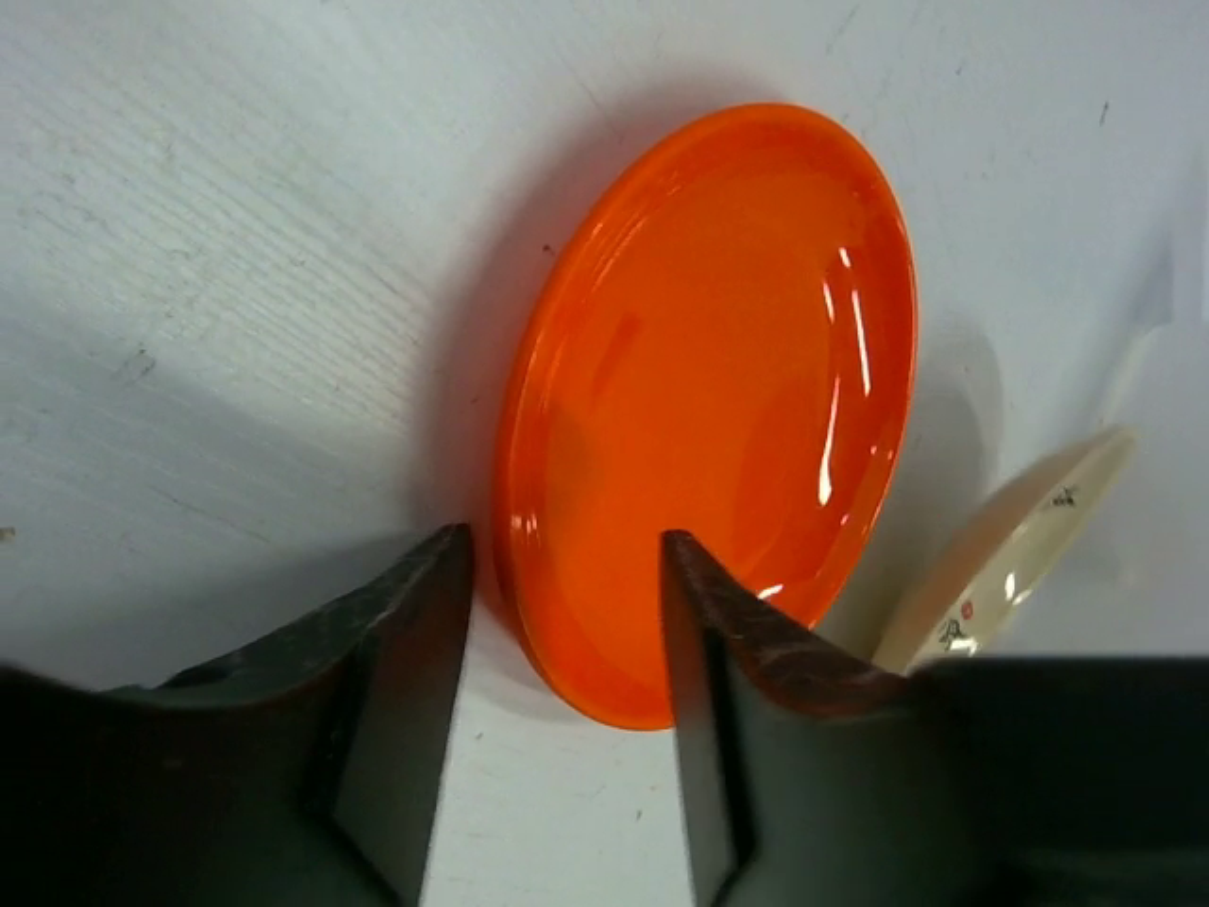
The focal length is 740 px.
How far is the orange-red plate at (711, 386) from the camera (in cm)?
16.5
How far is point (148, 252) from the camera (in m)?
0.102
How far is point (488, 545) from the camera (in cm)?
15.6
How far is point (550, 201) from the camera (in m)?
0.143
